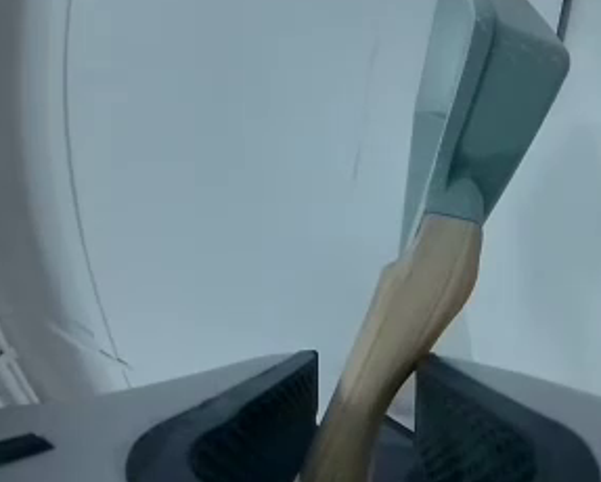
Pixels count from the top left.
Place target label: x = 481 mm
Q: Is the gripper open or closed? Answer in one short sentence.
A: The gripper is closed on the item between its fingers.
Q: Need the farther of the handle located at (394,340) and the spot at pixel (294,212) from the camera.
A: The spot at pixel (294,212)
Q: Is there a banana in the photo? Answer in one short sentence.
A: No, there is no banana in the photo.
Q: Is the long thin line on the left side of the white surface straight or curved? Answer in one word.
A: Curved
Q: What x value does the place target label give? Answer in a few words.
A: 481 mm
